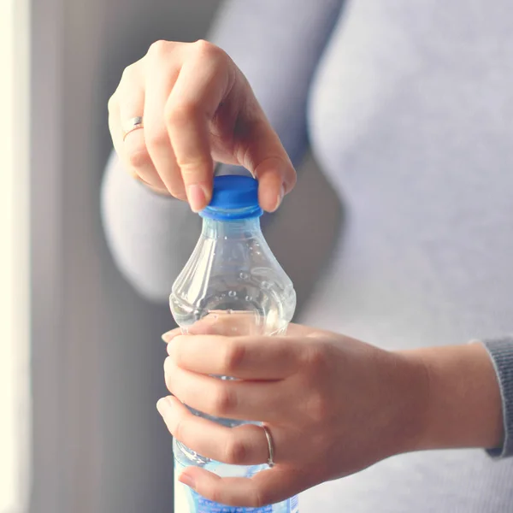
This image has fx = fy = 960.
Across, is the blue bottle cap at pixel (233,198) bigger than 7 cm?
no
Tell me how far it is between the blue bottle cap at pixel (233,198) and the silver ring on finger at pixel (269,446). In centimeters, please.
11.6 cm
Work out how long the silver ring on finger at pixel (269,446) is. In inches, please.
0.8 in
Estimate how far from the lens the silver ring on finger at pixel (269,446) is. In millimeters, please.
446 mm
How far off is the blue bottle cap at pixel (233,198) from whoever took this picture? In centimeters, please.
43.7 cm
